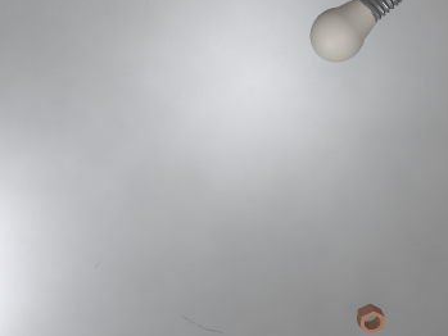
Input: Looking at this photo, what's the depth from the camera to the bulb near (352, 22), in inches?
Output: The bulb near (352, 22) sits about 7.2 inches away.
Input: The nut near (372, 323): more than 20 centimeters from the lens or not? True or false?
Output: True
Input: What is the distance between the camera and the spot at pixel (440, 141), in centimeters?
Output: 22.4 centimeters, roughly.
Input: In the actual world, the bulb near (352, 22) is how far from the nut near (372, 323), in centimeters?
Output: Roughly 16.5 centimeters in a straight line.
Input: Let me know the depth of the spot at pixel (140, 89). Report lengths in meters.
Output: Depth: 0.212 meters.
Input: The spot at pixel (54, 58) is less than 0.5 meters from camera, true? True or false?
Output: True
